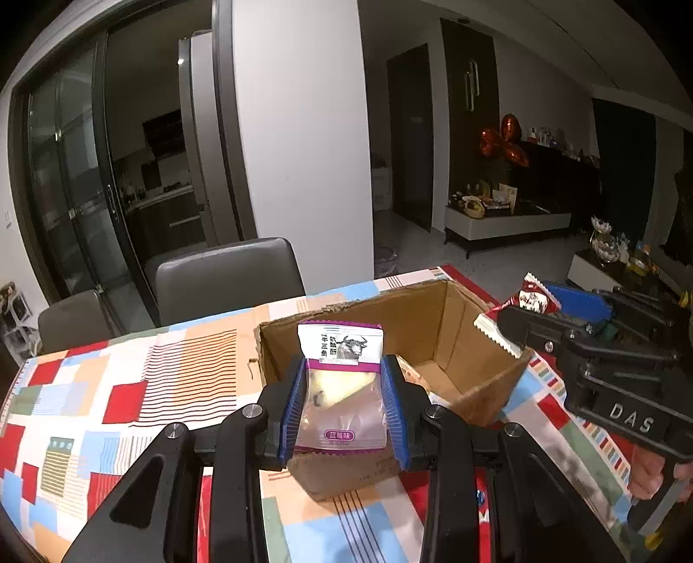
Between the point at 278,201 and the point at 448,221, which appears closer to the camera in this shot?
the point at 278,201

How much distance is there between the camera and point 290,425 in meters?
0.081

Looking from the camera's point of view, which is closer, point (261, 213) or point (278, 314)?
point (278, 314)

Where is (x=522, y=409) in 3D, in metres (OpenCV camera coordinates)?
(0.257, 0.165, 0.292)

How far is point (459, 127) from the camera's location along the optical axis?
1.901 m

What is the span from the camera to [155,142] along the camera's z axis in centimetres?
225.6

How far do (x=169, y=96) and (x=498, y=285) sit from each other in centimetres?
395.7

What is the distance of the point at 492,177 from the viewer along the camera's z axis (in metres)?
2.215

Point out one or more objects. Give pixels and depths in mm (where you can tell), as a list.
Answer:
- patchwork-patterned tablecloth (108, 390)
- open brown cardboard box (438, 342): 361 mm
- white-and-purple pastry packet (342, 386): 114 mm

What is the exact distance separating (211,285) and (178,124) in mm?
3081

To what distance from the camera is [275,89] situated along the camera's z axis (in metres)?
0.885

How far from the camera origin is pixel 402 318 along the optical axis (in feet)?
1.032

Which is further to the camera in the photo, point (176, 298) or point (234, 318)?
point (176, 298)

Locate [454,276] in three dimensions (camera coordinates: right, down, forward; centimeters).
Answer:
(26.7, -4.2, 59.8)

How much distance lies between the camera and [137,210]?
7.821 feet

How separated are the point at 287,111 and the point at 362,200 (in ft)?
1.920

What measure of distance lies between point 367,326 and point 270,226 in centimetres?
121.0

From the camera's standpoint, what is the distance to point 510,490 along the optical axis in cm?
4.7
